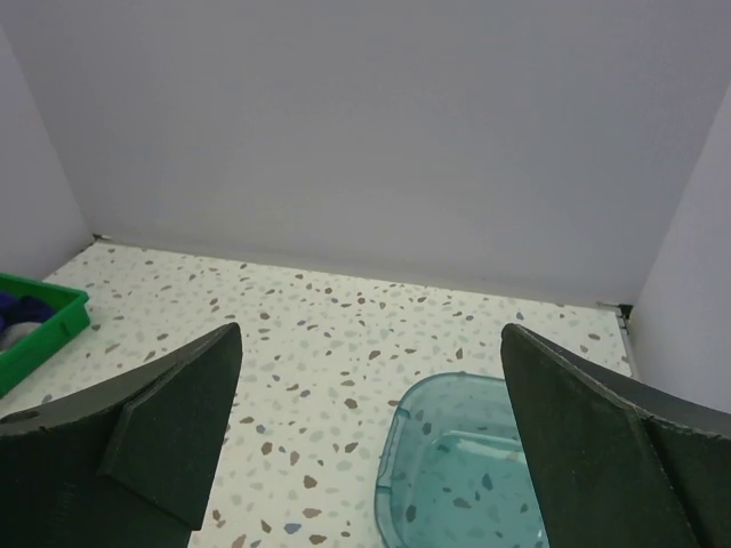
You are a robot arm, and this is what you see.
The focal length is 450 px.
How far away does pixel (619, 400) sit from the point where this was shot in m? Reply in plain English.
0.085 m from the camera.
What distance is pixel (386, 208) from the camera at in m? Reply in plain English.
Maybe 0.830 m.
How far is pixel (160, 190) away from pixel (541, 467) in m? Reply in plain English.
About 0.984 m, straight-line.
